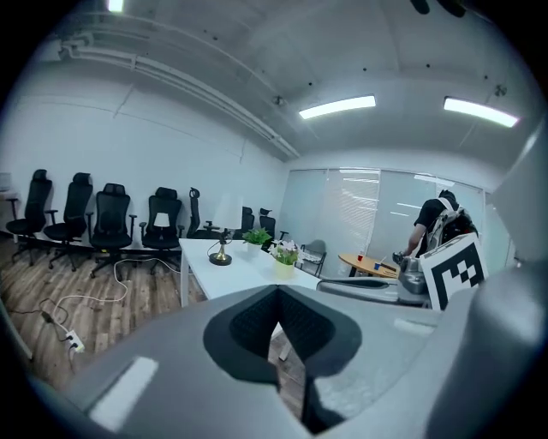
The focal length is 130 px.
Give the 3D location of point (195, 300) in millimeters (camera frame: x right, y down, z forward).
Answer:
(-859, 862, 1125)

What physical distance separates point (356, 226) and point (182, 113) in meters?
3.709

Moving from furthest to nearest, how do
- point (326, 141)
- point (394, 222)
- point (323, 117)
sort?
point (326, 141)
point (323, 117)
point (394, 222)

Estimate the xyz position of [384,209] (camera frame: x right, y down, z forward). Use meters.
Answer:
(1.886, -0.184, 1.869)

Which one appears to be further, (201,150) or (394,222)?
(201,150)

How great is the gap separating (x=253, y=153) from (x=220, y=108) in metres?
1.218

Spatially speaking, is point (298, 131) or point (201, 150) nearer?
point (201, 150)

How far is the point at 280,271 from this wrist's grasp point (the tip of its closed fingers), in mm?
595

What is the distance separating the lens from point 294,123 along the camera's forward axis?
262.2 cm

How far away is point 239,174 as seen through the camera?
2.627m

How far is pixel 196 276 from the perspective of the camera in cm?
48.7

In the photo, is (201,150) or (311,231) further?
(311,231)

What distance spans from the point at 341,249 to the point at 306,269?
2.877 feet

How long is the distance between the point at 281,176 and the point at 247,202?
1361 millimetres

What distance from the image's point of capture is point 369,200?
206.1cm

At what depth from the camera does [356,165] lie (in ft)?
7.360

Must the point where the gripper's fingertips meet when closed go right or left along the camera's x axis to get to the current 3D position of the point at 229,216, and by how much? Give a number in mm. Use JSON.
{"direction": "left", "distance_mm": 234}

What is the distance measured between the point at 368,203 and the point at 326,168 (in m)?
1.192

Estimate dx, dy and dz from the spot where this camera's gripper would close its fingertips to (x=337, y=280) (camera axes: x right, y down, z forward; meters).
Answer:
(0.080, 0.033, 0.054)

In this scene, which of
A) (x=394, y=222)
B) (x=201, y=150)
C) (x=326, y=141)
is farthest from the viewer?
(x=326, y=141)

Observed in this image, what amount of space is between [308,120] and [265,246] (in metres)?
2.964

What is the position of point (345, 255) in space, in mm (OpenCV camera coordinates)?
(1012, 508, 1716)

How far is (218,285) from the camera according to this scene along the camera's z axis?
468mm

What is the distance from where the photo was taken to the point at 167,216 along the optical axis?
148.8cm

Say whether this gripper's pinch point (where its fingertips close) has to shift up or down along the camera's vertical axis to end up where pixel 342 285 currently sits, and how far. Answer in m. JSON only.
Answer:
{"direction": "down", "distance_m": 0.029}

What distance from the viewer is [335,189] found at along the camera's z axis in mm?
2530

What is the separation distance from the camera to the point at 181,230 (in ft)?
5.367
